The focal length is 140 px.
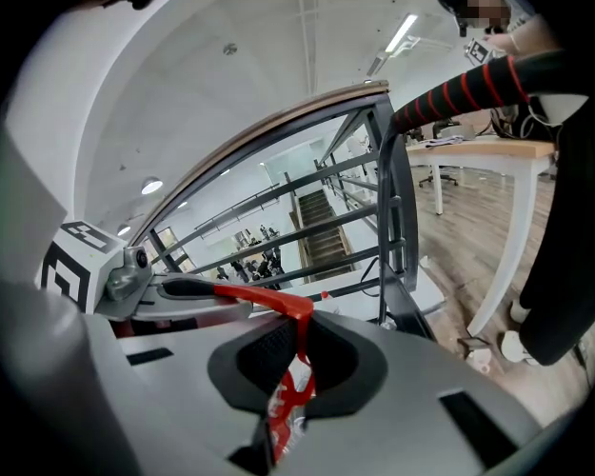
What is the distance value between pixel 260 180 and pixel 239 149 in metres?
6.790

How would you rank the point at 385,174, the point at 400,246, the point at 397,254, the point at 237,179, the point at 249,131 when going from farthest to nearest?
the point at 237,179
the point at 397,254
the point at 400,246
the point at 249,131
the point at 385,174

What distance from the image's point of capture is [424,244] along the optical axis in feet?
3.210

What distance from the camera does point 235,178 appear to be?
20.976ft

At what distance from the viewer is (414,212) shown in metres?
0.447

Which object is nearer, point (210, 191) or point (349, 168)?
point (349, 168)

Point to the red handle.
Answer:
[301,327]

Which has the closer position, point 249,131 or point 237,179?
point 249,131

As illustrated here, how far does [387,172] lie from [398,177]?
0.785ft

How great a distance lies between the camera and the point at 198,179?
1.578ft

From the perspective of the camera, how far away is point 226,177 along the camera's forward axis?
636.4cm

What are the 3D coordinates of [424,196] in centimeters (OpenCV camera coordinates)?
(188.5, -62.4, 168.4)

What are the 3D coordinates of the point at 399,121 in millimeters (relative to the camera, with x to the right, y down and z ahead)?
(153, -177, 153)

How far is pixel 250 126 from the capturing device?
1.281ft

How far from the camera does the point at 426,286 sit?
1.952 ft

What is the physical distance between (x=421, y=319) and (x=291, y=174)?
711.9cm

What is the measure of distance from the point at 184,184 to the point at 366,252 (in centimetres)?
81.1

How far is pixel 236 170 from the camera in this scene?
6.167 m
